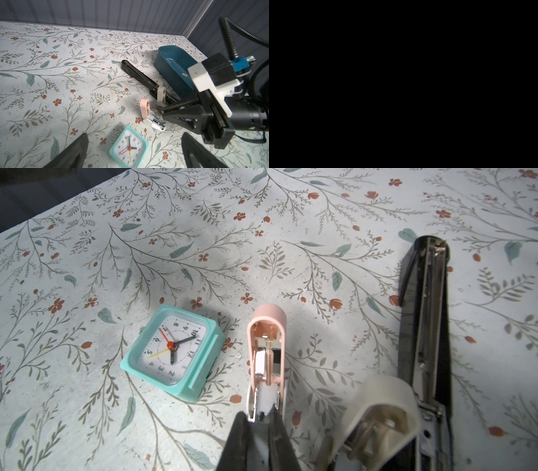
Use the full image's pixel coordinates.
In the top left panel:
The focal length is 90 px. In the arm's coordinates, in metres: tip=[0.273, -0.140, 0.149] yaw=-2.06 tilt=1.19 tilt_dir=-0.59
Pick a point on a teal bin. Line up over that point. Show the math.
Teal bin: at (164, 69)
Where the gripper would land: (118, 154)
Gap right in the picture ≈ 0.150 m
Gap up in the picture ≈ 0.253 m
Picture right, in the arm's axes = (cos(yaw), sin(yaw)) = (cos(-2.06), sin(-2.06)) = (-0.470, -0.883)
Picture up, in the arm's axes = (-sin(yaw), cos(yaw)) = (0.883, -0.470)
Move = gap right · picture right + gap up · picture up = 0.150 · (-0.470, -0.883) + 0.253 · (0.883, -0.470) = (0.153, -0.251) m
New position = tip + move = (0.273, -0.140) + (0.153, -0.251) = (0.426, -0.391) m
Length of the move = √(0.153² + (-0.251)²) = 0.294 m
Already lined up (within 0.02 m)? 0.294 ≥ 0.02, so no
